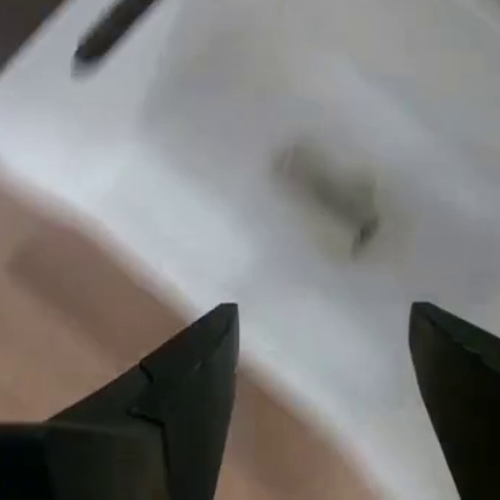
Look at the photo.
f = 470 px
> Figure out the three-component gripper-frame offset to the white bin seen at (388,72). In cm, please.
3.5 cm right, 5.3 cm up, 13.3 cm forward
